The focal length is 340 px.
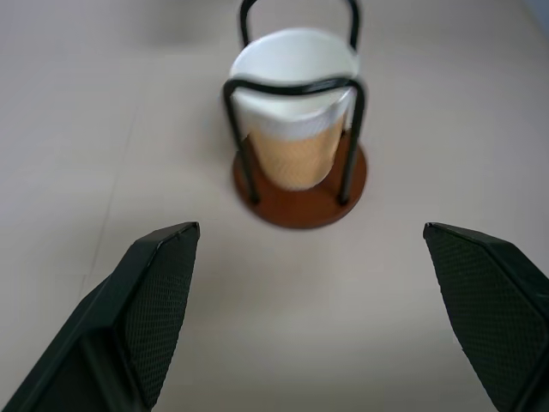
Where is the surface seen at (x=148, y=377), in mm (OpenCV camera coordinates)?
(-26, 34, 68)

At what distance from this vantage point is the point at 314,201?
258 mm

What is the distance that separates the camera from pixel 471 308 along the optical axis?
0.08 metres

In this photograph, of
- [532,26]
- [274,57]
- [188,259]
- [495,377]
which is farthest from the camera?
[532,26]

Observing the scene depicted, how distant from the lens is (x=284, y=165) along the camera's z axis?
219 millimetres

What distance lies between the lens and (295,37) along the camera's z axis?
0.658 feet

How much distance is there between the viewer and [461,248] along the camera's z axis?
0.08 meters

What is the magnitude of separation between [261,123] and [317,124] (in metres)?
0.03

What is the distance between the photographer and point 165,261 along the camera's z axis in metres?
0.08

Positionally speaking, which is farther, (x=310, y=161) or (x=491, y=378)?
(x=310, y=161)

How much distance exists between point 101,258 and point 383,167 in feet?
0.74

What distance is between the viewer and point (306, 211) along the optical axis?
254mm

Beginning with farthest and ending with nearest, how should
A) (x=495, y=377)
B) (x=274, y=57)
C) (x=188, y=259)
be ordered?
(x=274, y=57), (x=188, y=259), (x=495, y=377)

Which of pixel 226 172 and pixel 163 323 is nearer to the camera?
pixel 163 323

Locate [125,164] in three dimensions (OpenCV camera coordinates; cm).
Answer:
(-12.7, -3.7, 28.8)

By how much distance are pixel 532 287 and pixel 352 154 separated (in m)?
0.17

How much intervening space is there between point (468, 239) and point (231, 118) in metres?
0.15

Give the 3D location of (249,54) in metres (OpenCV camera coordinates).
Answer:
(-0.015, -0.090, 0.198)

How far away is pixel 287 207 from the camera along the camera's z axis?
0.842 feet

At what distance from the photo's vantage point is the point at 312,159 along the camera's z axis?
0.21m

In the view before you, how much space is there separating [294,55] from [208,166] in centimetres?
11.7

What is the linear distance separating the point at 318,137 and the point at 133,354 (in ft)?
0.52

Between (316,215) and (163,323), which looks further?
(316,215)
